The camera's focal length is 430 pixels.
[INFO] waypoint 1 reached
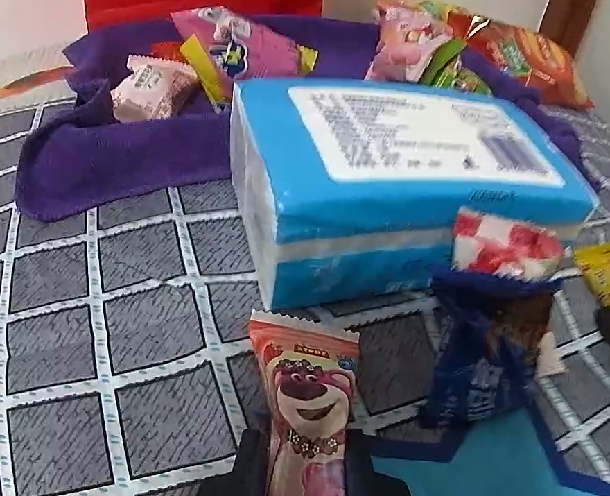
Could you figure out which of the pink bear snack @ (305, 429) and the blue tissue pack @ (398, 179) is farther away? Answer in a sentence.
Of the pink bear snack @ (305, 429) and the blue tissue pack @ (398, 179), the more remote from the camera is the blue tissue pack.
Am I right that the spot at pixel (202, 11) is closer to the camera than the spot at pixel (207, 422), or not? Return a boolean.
false
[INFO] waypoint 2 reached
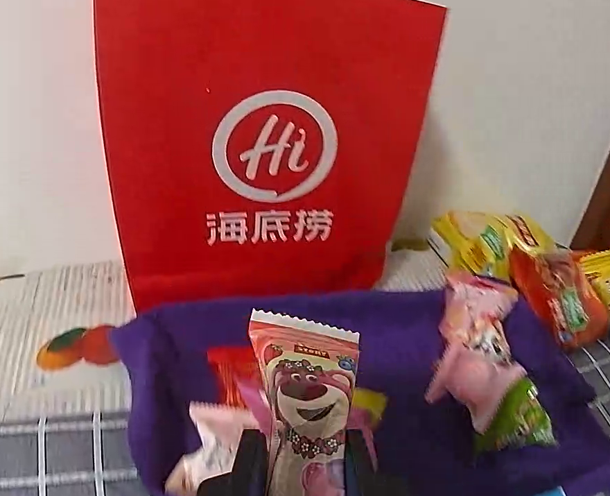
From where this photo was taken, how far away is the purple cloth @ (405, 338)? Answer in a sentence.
The purple cloth @ (405, 338) has a depth from the camera of 0.351 m.
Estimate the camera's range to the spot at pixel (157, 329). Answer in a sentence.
Along the camera's viewing axis, the spot at pixel (157, 329) is 0.295 m out.
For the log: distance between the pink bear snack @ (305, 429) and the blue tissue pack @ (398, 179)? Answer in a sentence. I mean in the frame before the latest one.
Between the pink bear snack @ (305, 429) and the blue tissue pack @ (398, 179), the distance is 0.086 m.
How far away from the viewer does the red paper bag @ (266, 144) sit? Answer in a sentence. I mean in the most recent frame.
By my estimate, the red paper bag @ (266, 144) is 0.281 m from the camera.
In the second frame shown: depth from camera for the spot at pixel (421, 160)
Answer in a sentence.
The z-distance from the camera to the spot at pixel (421, 160) is 0.474 m.
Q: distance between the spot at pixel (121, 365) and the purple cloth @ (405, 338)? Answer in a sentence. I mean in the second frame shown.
Between the spot at pixel (121, 365) and the purple cloth @ (405, 338), the distance is 0.236 m.
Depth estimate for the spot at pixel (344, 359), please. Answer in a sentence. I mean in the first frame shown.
The camera is separated from the spot at pixel (344, 359) by 0.125 m.
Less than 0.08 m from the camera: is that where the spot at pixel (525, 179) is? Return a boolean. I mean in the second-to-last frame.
false
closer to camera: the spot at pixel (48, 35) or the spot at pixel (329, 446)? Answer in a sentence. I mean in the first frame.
Of the spot at pixel (48, 35) and the spot at pixel (329, 446), nearest the camera position is the spot at pixel (329, 446).
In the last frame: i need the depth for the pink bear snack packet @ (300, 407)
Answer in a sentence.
Looking through the camera, the pink bear snack packet @ (300, 407) is about 0.106 m away.
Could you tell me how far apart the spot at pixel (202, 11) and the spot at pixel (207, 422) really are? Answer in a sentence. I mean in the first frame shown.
Taking depth into account, the spot at pixel (202, 11) and the spot at pixel (207, 422) are 0.221 m apart.
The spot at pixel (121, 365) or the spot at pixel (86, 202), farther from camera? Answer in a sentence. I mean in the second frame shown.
Ranking the spot at pixel (121, 365) and the spot at pixel (86, 202) by depth, the farther comes out as the spot at pixel (86, 202).
